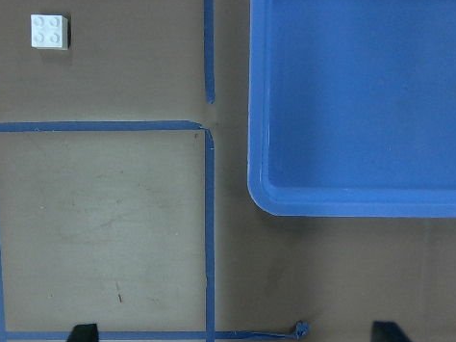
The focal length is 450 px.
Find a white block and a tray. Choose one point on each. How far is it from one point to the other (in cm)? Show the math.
White block: at (49, 28), depth ≈ 45.4 cm
Tray: at (378, 54), depth ≈ 46.8 cm
Difference in the image plane ≈ 34.1 cm
Depth difference = 46.8 - 45.4 = 1.4 cm
Total distance = √(difference in the image plane² + depth difference²) = √(34.1² + 1.4²) = 34.1 cm
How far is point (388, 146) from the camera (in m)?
0.48
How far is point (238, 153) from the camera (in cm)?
48.5
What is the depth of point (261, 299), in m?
0.51
